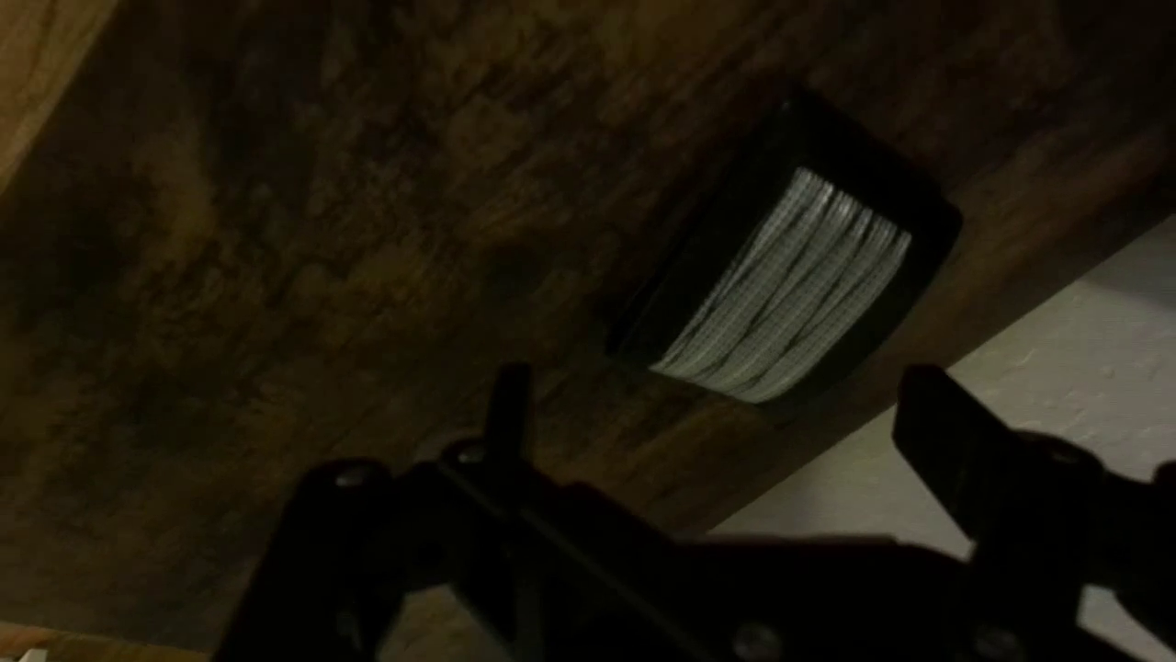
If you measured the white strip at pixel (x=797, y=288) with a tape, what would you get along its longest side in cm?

8.9cm

